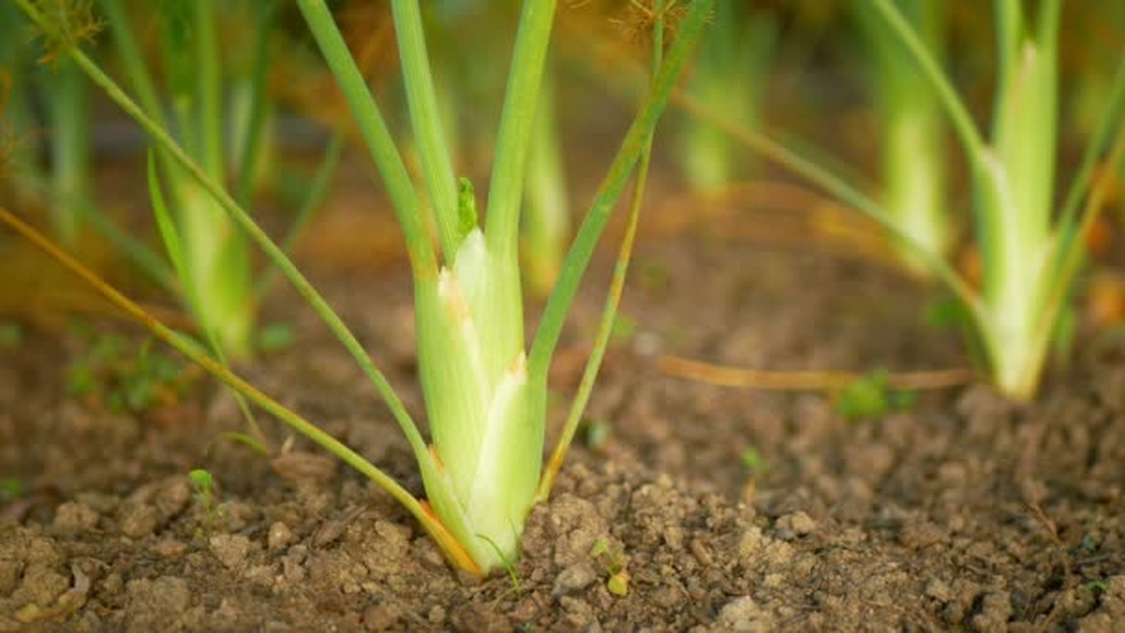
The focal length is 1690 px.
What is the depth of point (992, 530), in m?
0.557
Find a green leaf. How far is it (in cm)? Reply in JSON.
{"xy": [872, 398], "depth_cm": 66.1}
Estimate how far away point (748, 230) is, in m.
0.951
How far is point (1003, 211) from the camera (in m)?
0.651
